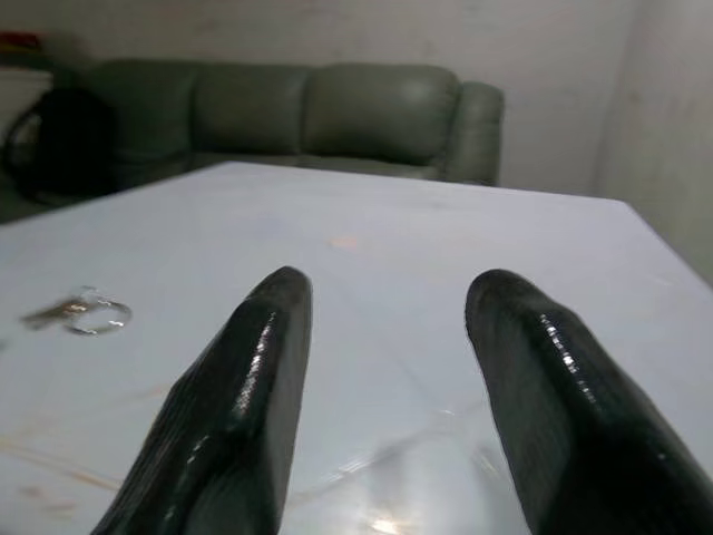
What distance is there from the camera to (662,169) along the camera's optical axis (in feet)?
3.079

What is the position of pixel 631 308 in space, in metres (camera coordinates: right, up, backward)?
(0.246, -0.042, -0.404)

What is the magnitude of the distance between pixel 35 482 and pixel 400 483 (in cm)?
17.0

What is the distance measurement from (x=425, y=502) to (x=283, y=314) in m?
0.179

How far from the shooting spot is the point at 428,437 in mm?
249

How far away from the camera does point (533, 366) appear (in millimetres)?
70

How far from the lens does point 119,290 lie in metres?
0.379

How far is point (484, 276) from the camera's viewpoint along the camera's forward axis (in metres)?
0.101

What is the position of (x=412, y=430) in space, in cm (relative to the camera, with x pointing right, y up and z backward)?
(3.1, -9.5, -25.2)

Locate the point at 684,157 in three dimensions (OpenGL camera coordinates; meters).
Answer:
(0.624, 0.197, -0.861)

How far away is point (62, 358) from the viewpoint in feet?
0.954

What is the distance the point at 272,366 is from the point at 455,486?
192 millimetres

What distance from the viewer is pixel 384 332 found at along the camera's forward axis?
0.343 m

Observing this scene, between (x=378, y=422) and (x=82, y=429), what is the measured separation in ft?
0.516

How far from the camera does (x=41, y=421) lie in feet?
0.788

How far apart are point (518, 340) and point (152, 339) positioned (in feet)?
0.974

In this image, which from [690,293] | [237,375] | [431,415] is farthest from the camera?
[690,293]

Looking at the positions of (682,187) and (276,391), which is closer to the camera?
(276,391)

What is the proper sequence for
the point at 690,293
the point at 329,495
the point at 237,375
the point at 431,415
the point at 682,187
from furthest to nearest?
the point at 682,187, the point at 690,293, the point at 431,415, the point at 329,495, the point at 237,375

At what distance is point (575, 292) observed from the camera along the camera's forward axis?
427 mm

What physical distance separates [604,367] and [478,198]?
2.726ft

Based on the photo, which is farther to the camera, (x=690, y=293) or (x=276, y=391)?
(x=690, y=293)
